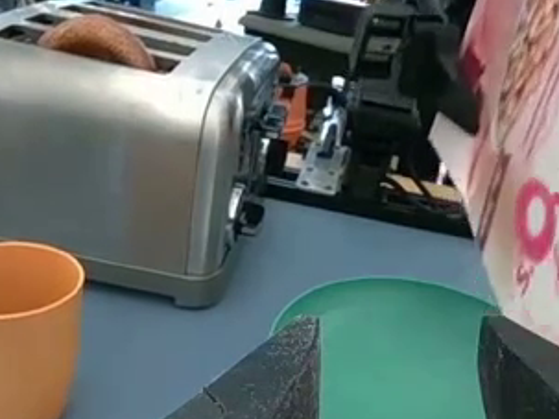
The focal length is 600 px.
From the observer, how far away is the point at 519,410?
0.08 metres

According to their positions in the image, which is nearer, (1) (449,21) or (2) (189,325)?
(1) (449,21)

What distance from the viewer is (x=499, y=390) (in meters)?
0.09

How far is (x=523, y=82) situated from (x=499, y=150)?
3.9cm

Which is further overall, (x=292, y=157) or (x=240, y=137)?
(x=292, y=157)

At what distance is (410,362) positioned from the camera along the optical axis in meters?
0.48

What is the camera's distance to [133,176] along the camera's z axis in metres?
0.48

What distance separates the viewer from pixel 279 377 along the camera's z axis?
3.16 inches

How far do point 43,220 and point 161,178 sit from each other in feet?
0.36

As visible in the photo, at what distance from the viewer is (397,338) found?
0.50 metres

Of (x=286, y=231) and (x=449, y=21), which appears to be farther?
(x=286, y=231)

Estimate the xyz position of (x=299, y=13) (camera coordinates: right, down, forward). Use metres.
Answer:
(0.041, -0.354, 1.114)

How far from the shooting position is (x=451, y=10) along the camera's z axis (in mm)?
422

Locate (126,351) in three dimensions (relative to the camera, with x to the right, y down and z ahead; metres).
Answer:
(-0.115, 0.109, 0.465)

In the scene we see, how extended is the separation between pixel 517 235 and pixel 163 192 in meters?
0.29

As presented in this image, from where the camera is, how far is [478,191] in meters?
0.35

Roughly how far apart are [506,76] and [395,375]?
25.0 cm
